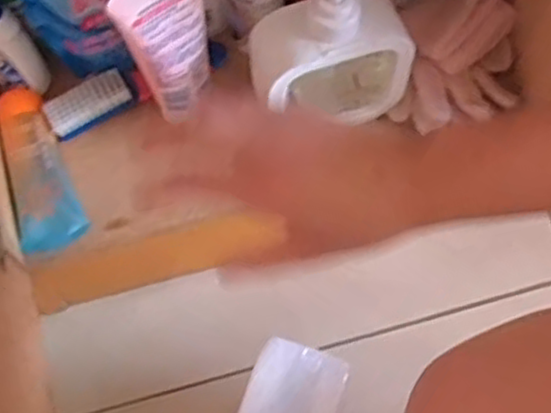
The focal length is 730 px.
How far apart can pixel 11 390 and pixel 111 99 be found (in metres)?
0.248

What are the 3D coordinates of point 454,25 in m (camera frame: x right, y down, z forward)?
(0.140, -0.142, 0.572)

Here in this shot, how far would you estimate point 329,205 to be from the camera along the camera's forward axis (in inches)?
14.87

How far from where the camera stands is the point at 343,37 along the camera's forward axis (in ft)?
1.616

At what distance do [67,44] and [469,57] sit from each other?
0.314 metres

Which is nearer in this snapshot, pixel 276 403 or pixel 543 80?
pixel 276 403

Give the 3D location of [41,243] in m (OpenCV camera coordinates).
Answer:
(-0.181, 0.029, 0.560)

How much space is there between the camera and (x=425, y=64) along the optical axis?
58.6cm

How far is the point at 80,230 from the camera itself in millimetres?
564

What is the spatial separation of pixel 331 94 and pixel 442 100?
88 millimetres

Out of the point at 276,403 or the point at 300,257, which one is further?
the point at 276,403

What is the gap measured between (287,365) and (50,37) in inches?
12.19

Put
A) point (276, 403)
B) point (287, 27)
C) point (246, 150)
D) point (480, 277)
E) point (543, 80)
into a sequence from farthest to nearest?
1. point (480, 277)
2. point (543, 80)
3. point (287, 27)
4. point (276, 403)
5. point (246, 150)

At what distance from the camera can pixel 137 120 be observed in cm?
58.9

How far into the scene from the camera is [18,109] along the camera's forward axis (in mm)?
578

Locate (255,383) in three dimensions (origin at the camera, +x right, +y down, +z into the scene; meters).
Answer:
(-0.012, 0.109, 0.447)

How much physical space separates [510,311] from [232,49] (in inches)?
13.51

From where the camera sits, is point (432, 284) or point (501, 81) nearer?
point (501, 81)

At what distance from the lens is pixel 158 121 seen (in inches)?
23.23

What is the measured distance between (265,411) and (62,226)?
230mm

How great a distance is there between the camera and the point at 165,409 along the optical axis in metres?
0.678

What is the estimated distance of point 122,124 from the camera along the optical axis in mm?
588

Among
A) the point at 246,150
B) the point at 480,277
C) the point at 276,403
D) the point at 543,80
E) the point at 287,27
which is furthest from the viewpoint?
the point at 480,277
